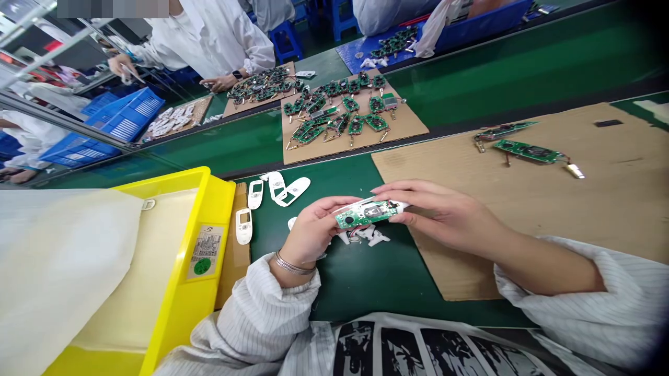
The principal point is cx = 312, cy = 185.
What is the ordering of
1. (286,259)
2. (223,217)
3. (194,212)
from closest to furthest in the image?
(286,259) < (194,212) < (223,217)

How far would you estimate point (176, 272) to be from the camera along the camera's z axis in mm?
229

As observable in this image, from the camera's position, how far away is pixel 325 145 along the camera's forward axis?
0.381m

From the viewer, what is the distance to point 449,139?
30.8 centimetres

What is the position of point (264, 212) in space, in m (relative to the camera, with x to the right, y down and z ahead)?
(-0.104, 0.077, 0.353)

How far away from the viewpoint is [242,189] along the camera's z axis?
401mm

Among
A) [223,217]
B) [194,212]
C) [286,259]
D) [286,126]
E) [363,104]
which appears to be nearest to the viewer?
[286,259]

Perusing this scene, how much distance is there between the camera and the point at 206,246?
293mm

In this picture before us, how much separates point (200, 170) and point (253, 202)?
137 mm

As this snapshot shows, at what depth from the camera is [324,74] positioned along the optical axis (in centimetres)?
57.6

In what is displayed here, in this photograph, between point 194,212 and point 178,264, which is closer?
point 178,264

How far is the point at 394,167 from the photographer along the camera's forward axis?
306 mm

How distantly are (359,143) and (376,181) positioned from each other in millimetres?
118

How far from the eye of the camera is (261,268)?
201 millimetres

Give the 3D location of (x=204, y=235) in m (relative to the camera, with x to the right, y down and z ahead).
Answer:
(-0.196, 0.121, 0.297)

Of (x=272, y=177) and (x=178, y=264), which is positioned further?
(x=272, y=177)

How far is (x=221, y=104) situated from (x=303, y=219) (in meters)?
1.051

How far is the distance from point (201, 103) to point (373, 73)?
2.667ft

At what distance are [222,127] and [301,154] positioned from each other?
807 millimetres

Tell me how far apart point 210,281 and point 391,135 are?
0.498 metres

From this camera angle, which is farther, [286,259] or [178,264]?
[178,264]

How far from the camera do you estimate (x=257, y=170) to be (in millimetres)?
423

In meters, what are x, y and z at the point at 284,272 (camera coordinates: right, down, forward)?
(-0.035, 0.145, 0.204)
